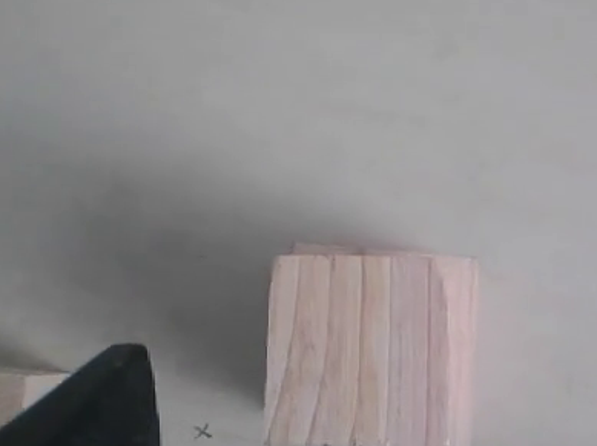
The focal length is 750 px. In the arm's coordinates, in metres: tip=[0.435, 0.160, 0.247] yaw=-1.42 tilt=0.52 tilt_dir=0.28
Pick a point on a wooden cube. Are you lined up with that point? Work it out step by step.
Wooden cube: pixel (372, 330)
Where the gripper would land: (402, 349)
Gap right in the image ≈ -0.010 m
Gap up in the image ≈ 0.006 m
Image right, in the arm's axes = (cos(yaw), sin(yaw)) = (cos(-1.42), sin(-1.42)) = (0.150, -0.989)
Image up, in the arm's axes = (-sin(yaw), cos(yaw)) = (0.989, 0.150)
Move = gap right × image right + gap up × image up = -0.010 × (0.150, -0.989) + 0.006 × (0.989, 0.150) = (0.004, 0.011) m
New position = tip + move = (0.435, 0.160) + (0.004, 0.011) = (0.439, 0.171) m
Length of the move = √(0.004² + 0.011²) = 0.012 m
Lined up (within 0.02 m)? 0.012 < 0.02, so yes
